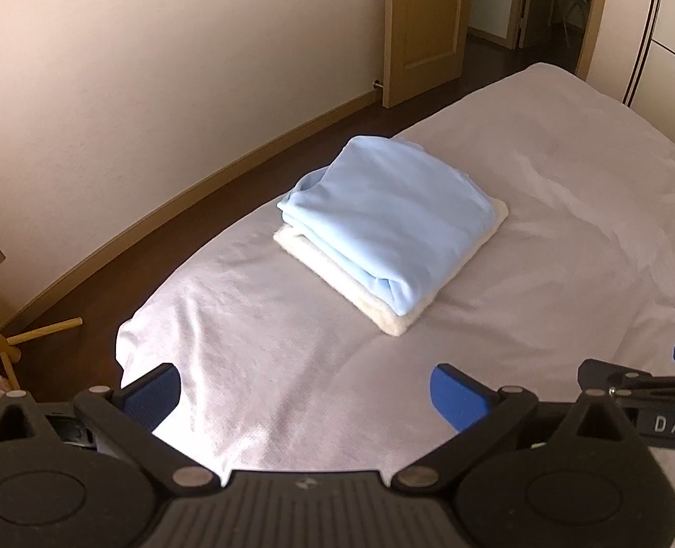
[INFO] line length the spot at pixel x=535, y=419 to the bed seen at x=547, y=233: 60.7 cm.
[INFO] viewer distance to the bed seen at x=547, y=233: 59.5 cm.
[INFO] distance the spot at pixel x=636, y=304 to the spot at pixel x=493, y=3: 304.6 cm.
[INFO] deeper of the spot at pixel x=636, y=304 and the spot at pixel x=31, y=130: The spot at pixel x=31, y=130.
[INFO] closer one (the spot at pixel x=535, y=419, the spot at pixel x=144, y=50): The spot at pixel x=535, y=419.
